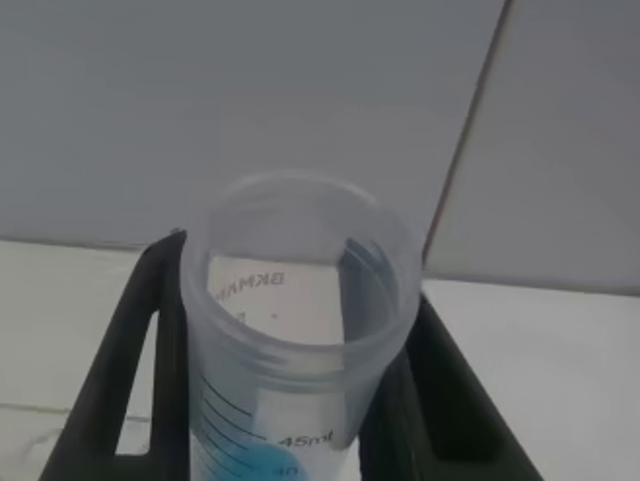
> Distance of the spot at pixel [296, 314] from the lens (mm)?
Its depth is about 119 mm.
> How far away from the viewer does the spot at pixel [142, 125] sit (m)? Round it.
Looks like 0.34 m.
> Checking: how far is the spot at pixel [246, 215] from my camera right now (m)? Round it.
0.11 m, roughly.
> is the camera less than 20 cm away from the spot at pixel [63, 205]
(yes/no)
No.
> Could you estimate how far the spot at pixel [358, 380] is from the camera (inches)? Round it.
Depth: 4 in.
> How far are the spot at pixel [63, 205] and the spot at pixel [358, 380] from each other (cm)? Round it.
Best guess: 32 cm.
